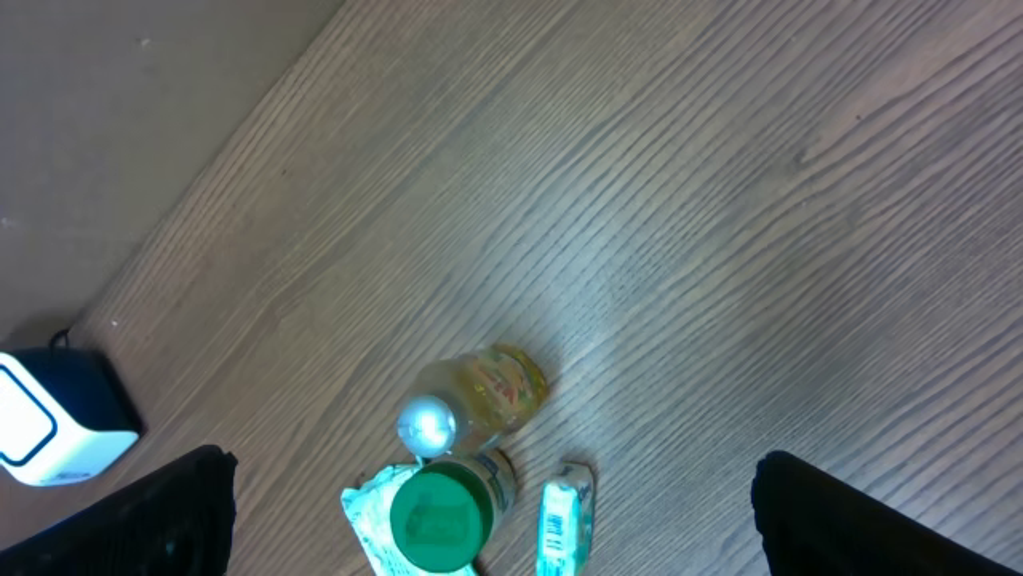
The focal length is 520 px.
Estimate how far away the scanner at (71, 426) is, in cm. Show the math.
Physical span ≈ 12.7 cm
Edge pixels: (71, 348), (71, 482)
Span in pixels = 482 − 348 = 134 px
Distance = focal length × physical span ÷ span in pixels = 520 × 12.7 ÷ 134 = 49.3 cm
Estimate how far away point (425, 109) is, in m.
0.438
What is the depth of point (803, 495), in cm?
8.0
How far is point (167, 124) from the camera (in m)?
0.439
